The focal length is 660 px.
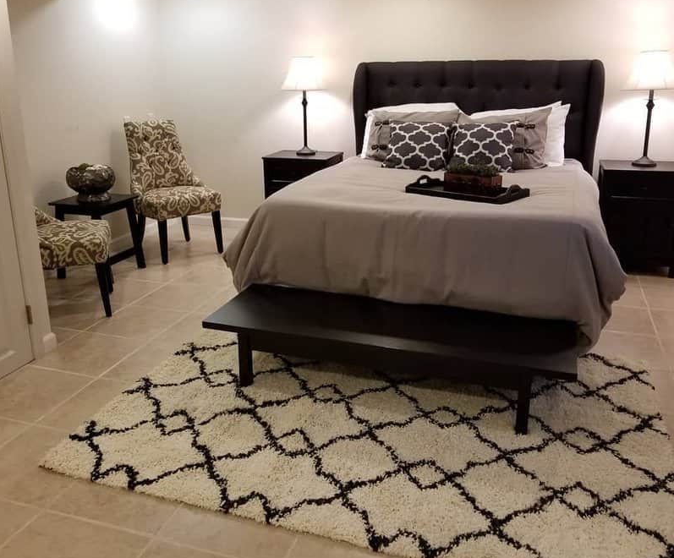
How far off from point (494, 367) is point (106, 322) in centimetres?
229

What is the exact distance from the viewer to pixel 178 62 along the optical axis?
18.2 feet

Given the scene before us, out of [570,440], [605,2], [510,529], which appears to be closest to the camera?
[510,529]

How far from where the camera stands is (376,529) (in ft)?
6.84

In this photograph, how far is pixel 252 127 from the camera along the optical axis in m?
5.56

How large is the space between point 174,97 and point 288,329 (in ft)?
11.7

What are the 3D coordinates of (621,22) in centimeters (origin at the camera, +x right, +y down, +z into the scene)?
(196, -177, 456)

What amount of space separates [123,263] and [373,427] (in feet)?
9.54

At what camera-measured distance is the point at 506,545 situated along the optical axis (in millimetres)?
2014

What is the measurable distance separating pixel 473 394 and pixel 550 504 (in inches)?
29.2

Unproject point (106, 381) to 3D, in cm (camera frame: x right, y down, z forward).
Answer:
(-107, 48, 305)

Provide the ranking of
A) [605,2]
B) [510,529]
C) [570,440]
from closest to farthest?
[510,529], [570,440], [605,2]

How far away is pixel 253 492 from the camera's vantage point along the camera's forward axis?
2253mm

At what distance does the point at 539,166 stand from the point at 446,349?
2141 mm

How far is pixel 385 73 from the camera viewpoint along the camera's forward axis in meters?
4.99

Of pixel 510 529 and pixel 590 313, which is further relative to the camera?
pixel 590 313

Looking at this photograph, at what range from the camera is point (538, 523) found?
210cm

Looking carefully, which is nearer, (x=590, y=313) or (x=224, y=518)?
(x=224, y=518)

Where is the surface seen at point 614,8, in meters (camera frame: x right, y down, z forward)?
(1.90, -1.85, 4.54)

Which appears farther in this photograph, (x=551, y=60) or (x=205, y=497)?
(x=551, y=60)

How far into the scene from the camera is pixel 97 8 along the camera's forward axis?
473 centimetres

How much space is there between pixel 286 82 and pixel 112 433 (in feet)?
10.7

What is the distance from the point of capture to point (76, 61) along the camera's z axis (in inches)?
180
